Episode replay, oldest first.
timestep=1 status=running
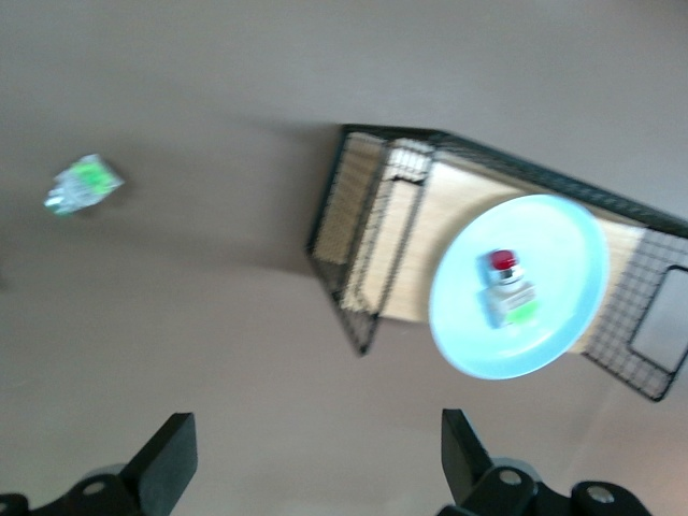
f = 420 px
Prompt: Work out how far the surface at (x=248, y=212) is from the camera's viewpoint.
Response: 48.3 centimeters.

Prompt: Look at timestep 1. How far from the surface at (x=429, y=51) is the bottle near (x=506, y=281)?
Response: 28.3 centimeters.

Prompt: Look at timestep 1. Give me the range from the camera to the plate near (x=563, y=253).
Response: 40.2 centimeters.

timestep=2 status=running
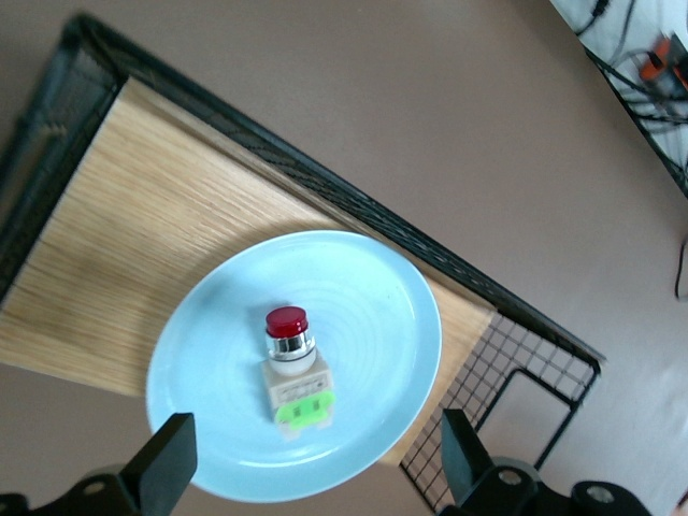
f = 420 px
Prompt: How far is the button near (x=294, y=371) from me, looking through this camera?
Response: 23.8 centimeters.

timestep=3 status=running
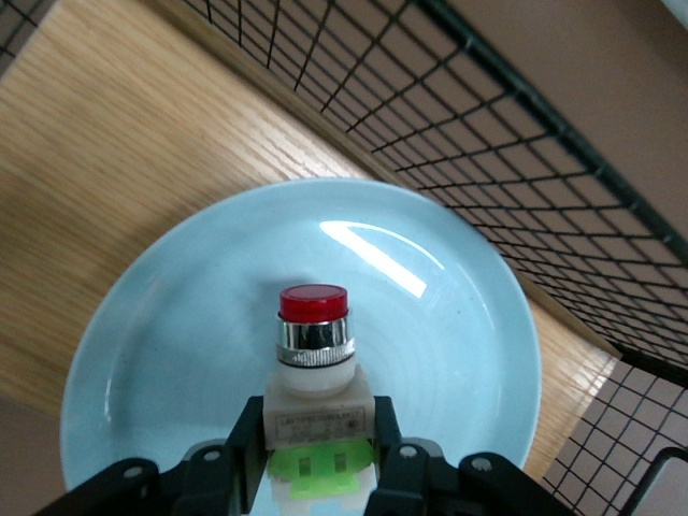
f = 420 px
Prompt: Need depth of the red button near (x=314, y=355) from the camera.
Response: 13.7 centimeters.

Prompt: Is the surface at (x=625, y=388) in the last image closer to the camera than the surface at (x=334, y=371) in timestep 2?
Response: Yes.

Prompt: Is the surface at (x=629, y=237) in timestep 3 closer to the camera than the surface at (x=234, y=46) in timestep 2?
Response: Yes.

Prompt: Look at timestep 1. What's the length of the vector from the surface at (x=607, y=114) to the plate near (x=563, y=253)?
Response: 28.0 centimeters.

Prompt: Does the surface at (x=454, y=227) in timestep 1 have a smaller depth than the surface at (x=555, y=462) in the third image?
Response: No.

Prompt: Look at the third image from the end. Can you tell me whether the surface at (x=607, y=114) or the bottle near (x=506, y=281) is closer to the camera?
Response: The bottle near (x=506, y=281).

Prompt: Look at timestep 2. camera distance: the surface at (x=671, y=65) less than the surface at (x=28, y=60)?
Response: No.

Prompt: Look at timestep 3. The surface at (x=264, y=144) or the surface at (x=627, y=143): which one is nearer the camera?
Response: The surface at (x=264, y=144).

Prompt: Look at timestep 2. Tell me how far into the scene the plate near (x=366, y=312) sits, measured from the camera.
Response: 27.6 centimeters.

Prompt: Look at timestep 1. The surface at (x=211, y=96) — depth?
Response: 43.4 centimeters.

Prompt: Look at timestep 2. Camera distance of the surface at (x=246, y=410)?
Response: 26.3 centimeters.

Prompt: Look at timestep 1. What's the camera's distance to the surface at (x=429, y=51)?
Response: 47.2 centimeters.

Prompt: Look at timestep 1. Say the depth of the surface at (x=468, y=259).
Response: 37.9 centimeters.

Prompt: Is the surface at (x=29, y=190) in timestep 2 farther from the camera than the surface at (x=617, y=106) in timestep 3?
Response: No.

